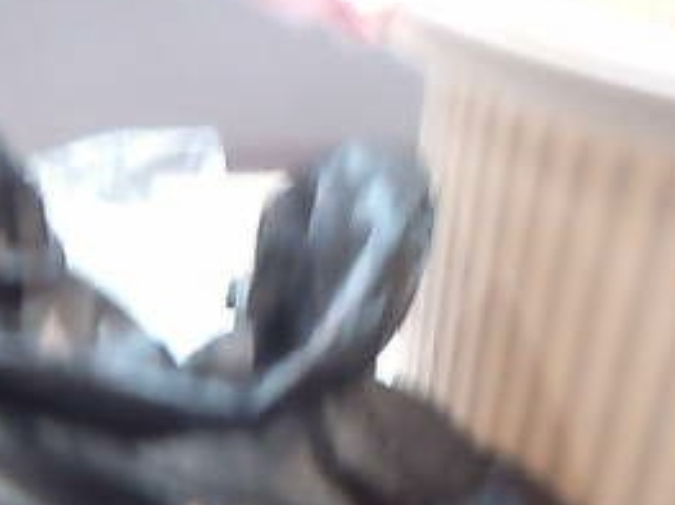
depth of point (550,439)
~26.2 cm.
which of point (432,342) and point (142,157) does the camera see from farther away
Point (142,157).
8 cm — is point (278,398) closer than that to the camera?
No.
